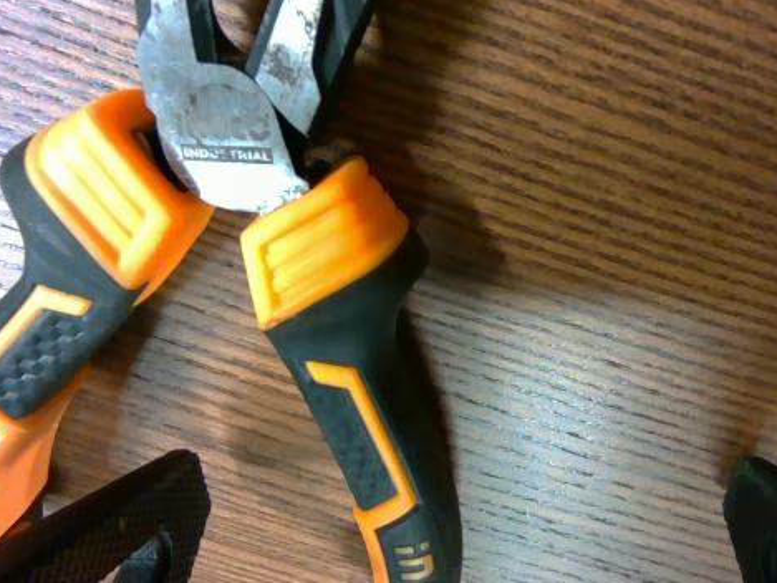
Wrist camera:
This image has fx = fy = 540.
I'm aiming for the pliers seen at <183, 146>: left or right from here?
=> left
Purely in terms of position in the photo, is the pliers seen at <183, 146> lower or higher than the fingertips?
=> higher
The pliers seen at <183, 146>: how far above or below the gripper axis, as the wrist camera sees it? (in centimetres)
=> 6.0 up
